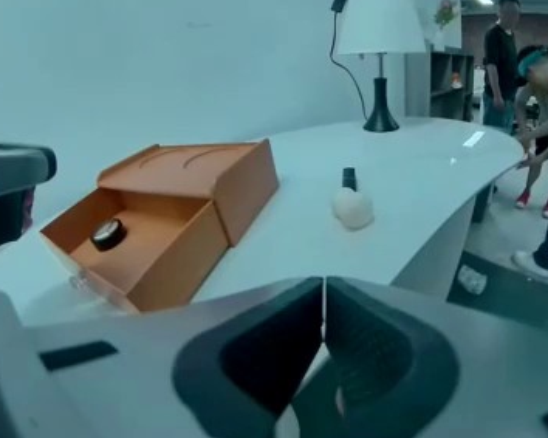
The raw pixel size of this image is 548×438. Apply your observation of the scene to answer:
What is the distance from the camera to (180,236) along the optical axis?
20.9 centimetres

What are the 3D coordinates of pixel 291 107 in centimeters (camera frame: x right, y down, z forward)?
(4.6, -34.0, 66.3)

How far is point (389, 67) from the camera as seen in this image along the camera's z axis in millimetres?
797

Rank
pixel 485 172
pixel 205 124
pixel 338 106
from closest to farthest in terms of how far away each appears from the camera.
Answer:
pixel 485 172 < pixel 205 124 < pixel 338 106

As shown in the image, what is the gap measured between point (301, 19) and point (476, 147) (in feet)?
2.008

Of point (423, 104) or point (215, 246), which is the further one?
point (423, 104)

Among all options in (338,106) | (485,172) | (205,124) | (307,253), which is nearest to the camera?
(307,253)

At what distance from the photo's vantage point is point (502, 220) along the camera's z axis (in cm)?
130.5

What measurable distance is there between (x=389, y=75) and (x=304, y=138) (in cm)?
65.8

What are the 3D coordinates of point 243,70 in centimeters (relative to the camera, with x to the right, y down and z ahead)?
(-9.6, -38.5, 54.4)

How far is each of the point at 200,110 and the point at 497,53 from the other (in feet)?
6.796

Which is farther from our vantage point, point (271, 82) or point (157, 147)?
point (271, 82)

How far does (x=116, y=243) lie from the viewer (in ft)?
1.006

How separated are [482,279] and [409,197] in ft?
3.077

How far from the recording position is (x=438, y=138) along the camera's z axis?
41.3 cm

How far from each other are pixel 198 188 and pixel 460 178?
0.362m

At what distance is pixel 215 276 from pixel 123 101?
1.521ft

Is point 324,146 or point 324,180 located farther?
point 324,146

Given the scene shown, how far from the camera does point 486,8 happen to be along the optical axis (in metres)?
1.985

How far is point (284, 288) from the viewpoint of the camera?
0.109 metres

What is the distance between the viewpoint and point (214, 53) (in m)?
0.490

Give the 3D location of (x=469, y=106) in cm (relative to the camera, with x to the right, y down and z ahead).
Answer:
(140.6, -76.4, 117.1)

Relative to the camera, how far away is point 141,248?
0.967ft
